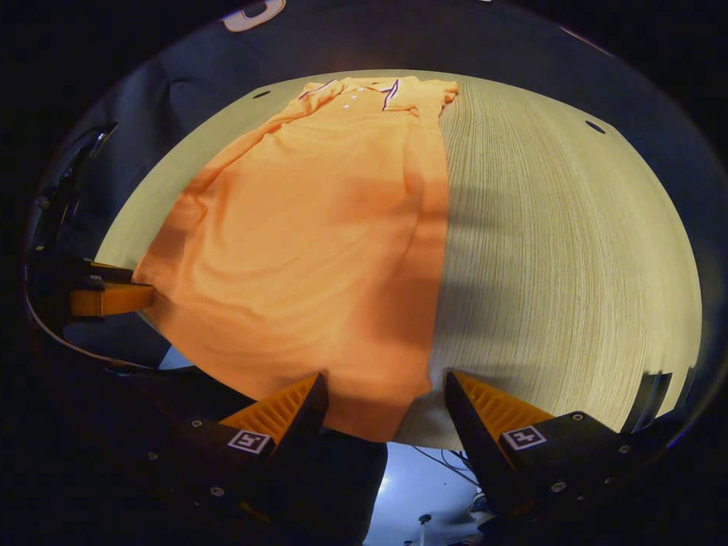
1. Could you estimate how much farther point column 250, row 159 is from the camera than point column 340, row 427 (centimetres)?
10.9 cm
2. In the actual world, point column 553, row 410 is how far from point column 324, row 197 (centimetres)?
26.4 cm
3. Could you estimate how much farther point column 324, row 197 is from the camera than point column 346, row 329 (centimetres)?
4.8 cm
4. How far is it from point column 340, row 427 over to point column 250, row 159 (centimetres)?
31.2 cm
